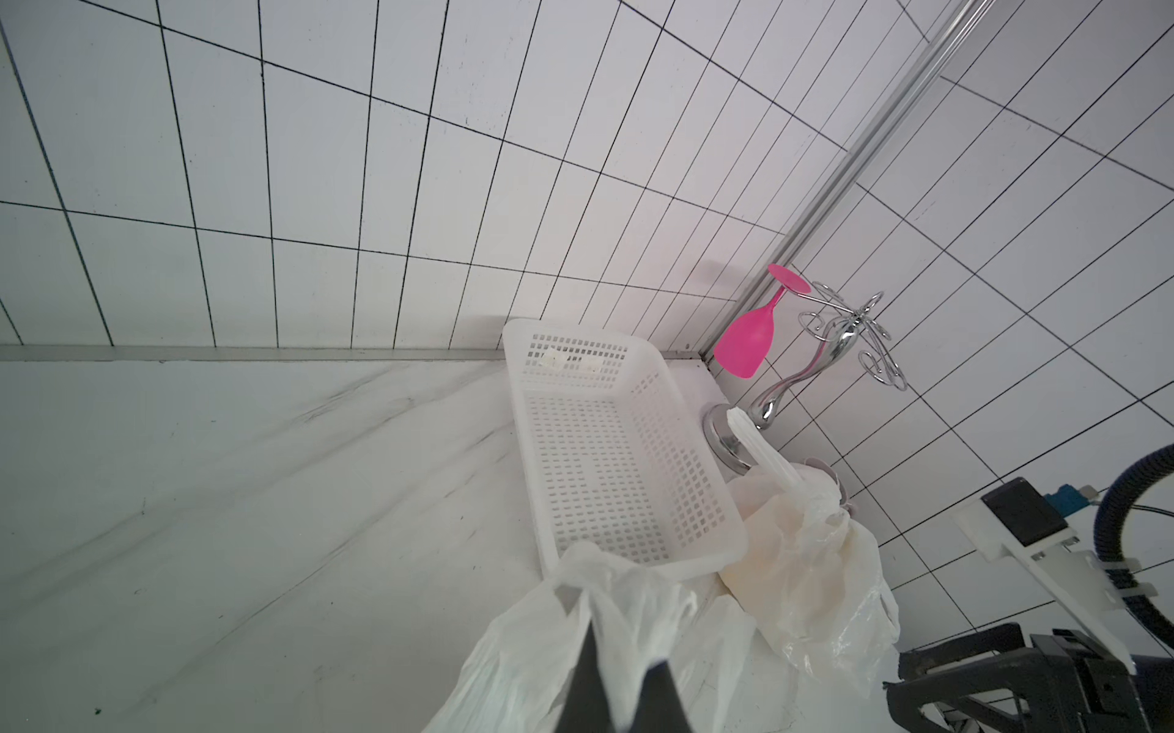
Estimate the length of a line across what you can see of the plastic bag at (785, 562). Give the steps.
Physical size ~ 16.2 cm
Opposite edges: (737, 597), (849, 517)
Apparent size = sqrt((849 - 737)**2 + (597 - 517)**2) = 138 px
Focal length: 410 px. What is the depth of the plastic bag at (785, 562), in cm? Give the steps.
Depth = focal length * physical size / apparent size = 410 * 16.2 / 138 = 48.1 cm
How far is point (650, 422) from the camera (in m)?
0.630
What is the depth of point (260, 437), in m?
0.418
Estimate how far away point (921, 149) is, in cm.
64.8
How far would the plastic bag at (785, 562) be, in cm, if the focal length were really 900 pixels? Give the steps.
Depth = focal length * physical size / apparent size = 900 * 16.2 / 138 = 105.7 cm
